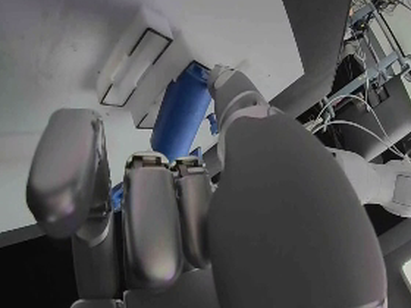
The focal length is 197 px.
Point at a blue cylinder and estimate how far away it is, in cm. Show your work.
Pixel: (182, 111)
Endpoints: (162, 102), (202, 119)
Size in pixels = sqrt((202 - 162)^2 + (119 - 102)^2) = 43 px
Physical size: about 3.0 cm
Distance from the camera = focal length * physical size / size in pixels = 197 * 3.0 / 43 = 13.7 cm
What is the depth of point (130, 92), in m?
0.12
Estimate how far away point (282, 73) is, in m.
0.27
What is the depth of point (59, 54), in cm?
7.9
